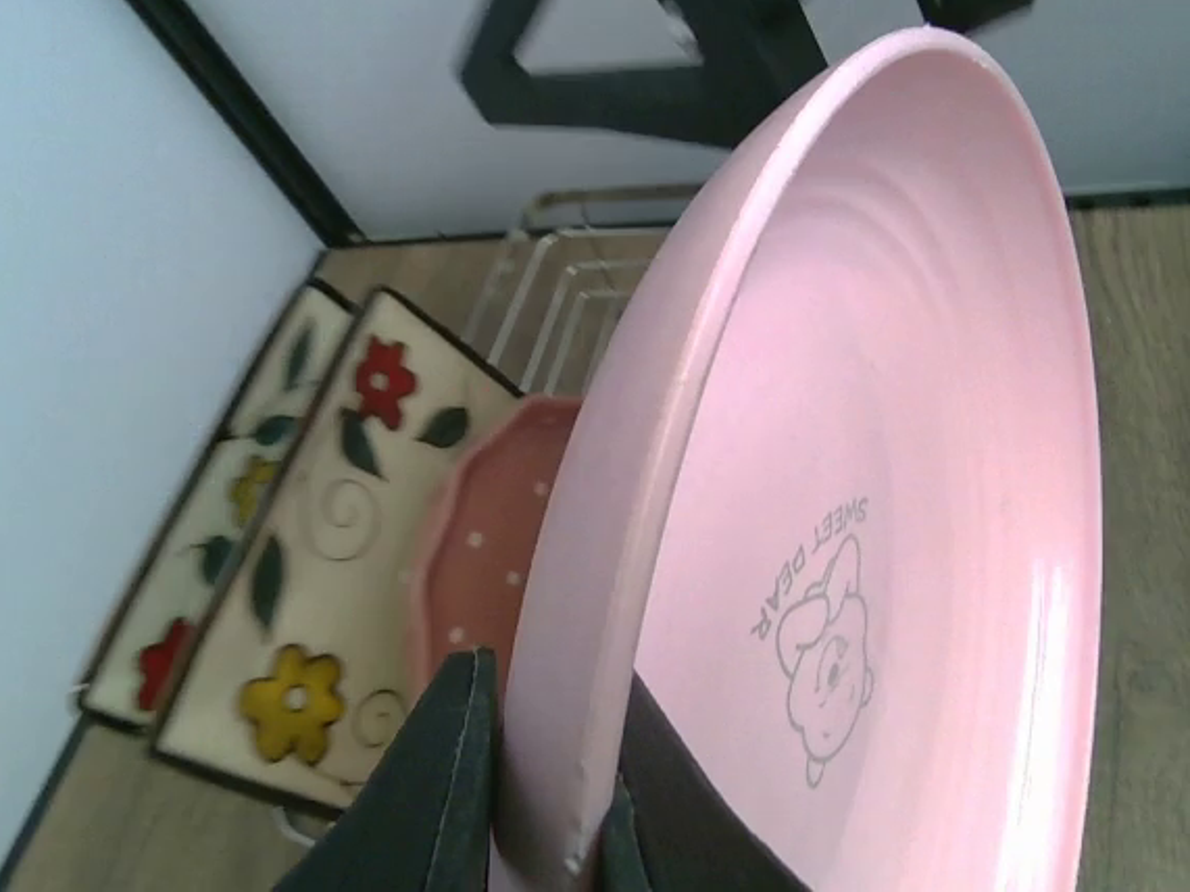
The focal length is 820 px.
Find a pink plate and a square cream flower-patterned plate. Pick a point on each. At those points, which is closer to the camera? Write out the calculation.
Pink plate: at (826, 505), depth ≈ 14.8 cm
Square cream flower-patterned plate: at (192, 549), depth ≈ 34.4 cm
Comparison: 14.8 < 34.4
Answer: pink plate
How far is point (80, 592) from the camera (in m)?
0.622
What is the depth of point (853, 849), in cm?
15.6
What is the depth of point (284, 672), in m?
0.330
